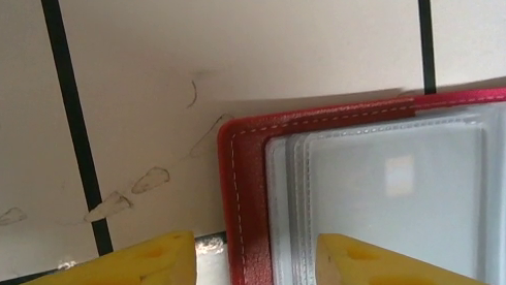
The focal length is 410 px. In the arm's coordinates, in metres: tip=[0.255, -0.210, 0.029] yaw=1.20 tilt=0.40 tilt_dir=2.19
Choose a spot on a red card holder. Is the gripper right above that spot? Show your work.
Red card holder: at (244, 137)
Going straight down, the gripper lands at: (240, 221)
Offset right in the image ≈ 0.001 m
Offset up in the image ≈ 0.023 m
Image right, in the arm's axes = (cos(yaw), sin(yaw)) = (cos(1.20), sin(1.20)) = (0.362, 0.932)
Image up, in the arm's axes = (-sin(yaw), cos(yaw)) = (-0.932, 0.362)
Move = offset right * image right + offset up * image up = 0.001 * (0.362, 0.932) + 0.023 * (-0.932, 0.362) = (-0.021, 0.009) m
Goal = tip + move = (0.255, -0.210) + (-0.021, 0.009) = (0.234, -0.201) m
Length of the move = sqrt((-0.021)^2 + 0.009^2) = 0.023 m
Lined up (within 0.02 m)? 0.023 >= 0.02, so no
